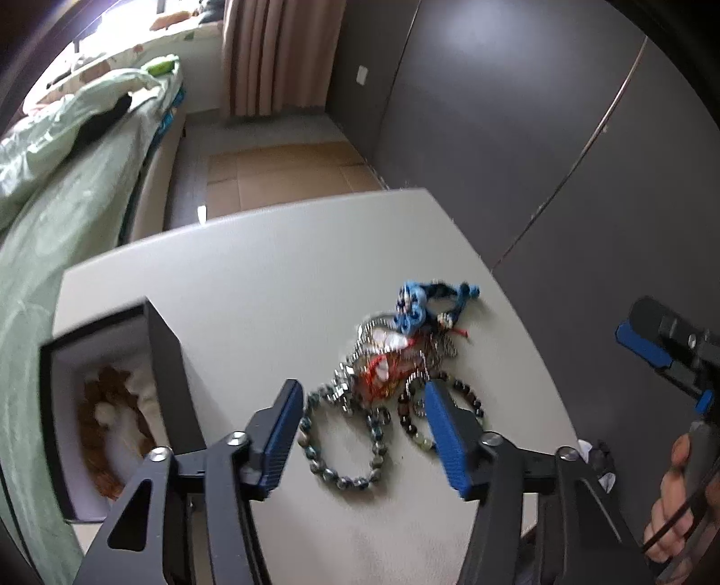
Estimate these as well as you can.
(1) Straight-line distance, pixel 452,331 to the bench at 251,288?
Solution: 0.164m.
(2) Next, the distance between pixel 296,102 and pixel 245,114.
Solution: 0.288m.
(3) What is the distance between the camera and the bench at 251,288?
Solution: 0.202m.
(4) How far off is pixel 245,114 from whoever took this picture?
Solution: 1.084m.
(5) When you look at this photo, can you tell me which of the two, pixel 226,265 or pixel 379,493, is positioned farther away from the camera that took it?
Solution: Pixel 226,265.
(6) Depth reading at pixel 452,331?
Solution: 0.218m.
(7) At what distance from the camera does pixel 296,102 appear?
Solution: 1.176m.
(8) Between pixel 160,155 and pixel 379,290, which is nearer the lens?
Solution: Pixel 379,290.
